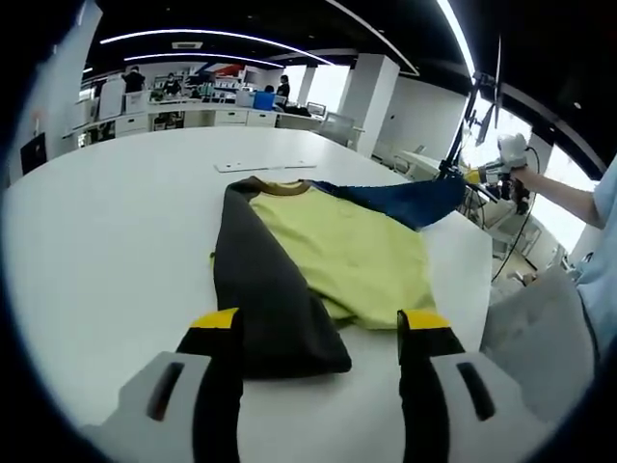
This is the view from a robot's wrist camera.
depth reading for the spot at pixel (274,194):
374 millimetres
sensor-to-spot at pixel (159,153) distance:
430 millimetres
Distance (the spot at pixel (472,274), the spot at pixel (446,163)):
760 millimetres
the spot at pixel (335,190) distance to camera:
455 millimetres
